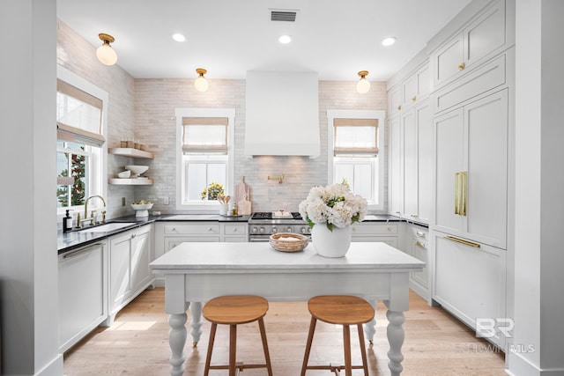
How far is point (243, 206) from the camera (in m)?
4.031
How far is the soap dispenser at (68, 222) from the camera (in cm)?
252.9
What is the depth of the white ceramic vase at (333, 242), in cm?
163.8
